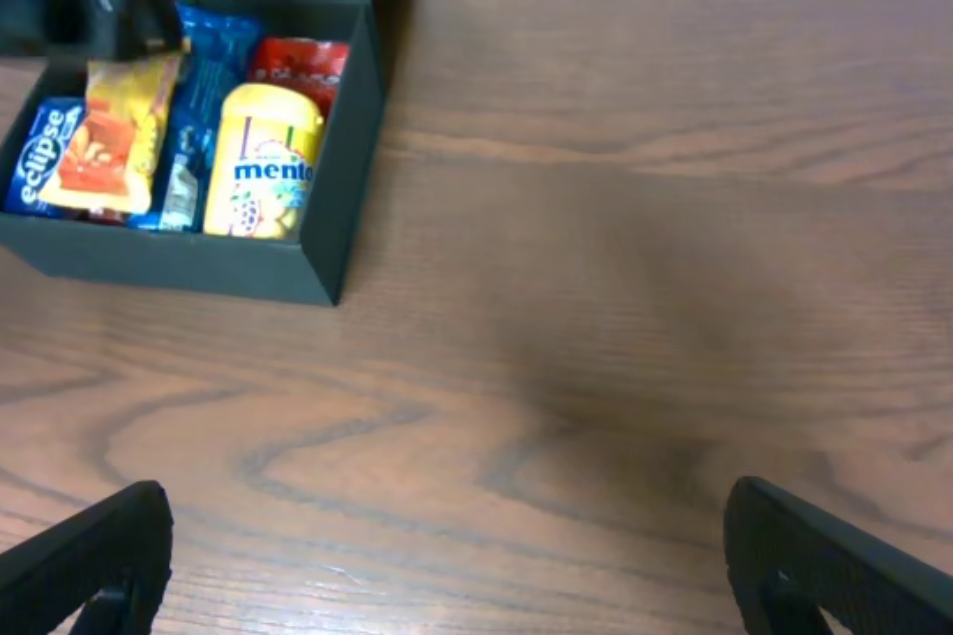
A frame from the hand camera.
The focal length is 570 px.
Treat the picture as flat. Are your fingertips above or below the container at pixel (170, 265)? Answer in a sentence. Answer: The fingertips appear below the container at pixel (170, 265) in the picture.
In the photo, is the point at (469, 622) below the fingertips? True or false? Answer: True.
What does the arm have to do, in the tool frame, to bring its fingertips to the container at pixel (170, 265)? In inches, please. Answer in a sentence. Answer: You'd move 6.2 inches to the left, 1.6 inches down and 9.4 inches forward.
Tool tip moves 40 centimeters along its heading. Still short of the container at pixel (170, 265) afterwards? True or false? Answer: false
